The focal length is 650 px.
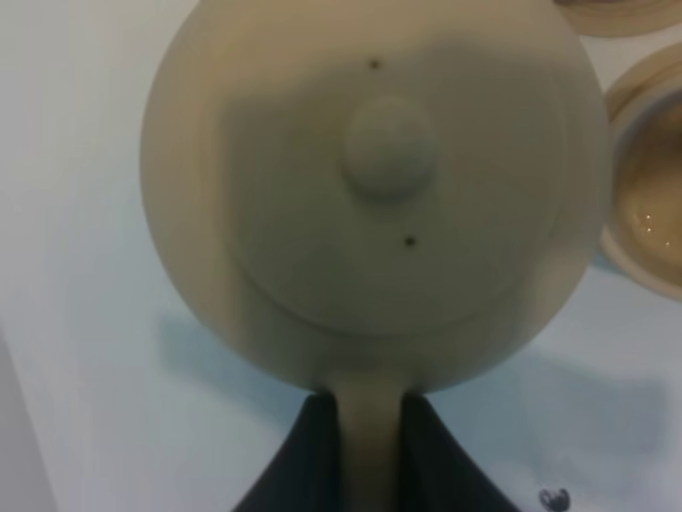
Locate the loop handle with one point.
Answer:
(368, 459)

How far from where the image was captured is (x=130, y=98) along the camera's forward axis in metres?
0.274

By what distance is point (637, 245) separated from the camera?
0.178m

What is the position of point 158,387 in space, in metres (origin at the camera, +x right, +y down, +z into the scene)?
(-0.084, 0.061, 0.300)

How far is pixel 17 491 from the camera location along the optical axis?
1.072 feet

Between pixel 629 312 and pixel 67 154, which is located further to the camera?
pixel 67 154

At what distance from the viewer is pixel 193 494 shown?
30.3 cm

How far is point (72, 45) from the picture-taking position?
274mm

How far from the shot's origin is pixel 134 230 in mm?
293

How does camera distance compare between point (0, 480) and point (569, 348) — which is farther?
point (0, 480)

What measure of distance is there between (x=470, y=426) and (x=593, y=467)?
0.042 meters

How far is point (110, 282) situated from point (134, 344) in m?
0.031

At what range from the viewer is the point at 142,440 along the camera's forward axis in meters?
0.310

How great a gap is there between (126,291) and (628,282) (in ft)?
0.694

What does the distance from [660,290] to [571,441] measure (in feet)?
0.254

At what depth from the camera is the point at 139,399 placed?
0.307 m

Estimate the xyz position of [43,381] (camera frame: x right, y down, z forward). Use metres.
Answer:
(-0.150, 0.064, 0.329)
